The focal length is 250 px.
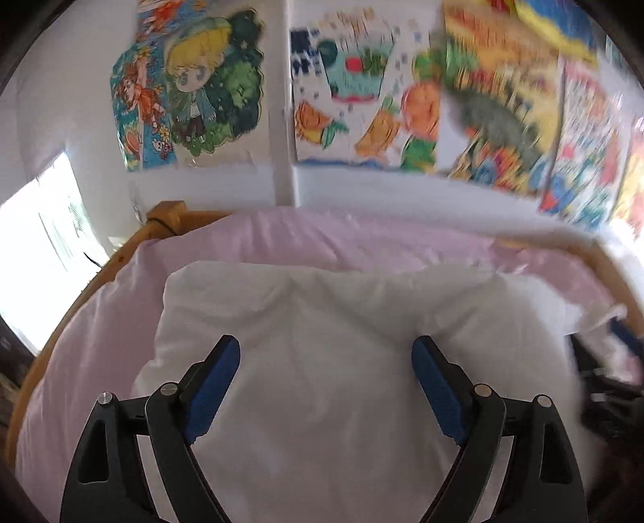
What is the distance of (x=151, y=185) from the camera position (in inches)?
19.17

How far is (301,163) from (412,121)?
0.762 feet

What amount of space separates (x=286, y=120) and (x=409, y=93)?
241 mm

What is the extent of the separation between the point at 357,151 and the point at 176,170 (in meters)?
0.411

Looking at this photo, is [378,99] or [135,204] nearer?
[378,99]

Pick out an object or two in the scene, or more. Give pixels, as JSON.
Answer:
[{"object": "pink bed", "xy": [322, 241]}, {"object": "white garment", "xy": [322, 330]}]

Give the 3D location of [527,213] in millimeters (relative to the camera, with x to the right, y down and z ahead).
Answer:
(478, -130, 422)

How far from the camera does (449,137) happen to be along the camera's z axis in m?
0.388

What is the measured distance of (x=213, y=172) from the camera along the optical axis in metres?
0.466

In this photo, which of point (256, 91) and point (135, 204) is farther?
point (135, 204)

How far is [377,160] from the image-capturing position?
433 millimetres

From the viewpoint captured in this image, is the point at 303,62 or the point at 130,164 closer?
the point at 303,62

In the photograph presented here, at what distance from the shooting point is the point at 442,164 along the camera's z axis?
418mm

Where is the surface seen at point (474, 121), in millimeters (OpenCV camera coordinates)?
(296, -291, 356)

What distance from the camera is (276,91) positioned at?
37.6 cm

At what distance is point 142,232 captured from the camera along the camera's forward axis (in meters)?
0.473

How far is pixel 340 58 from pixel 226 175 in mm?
335

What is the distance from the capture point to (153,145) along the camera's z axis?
17.27 inches
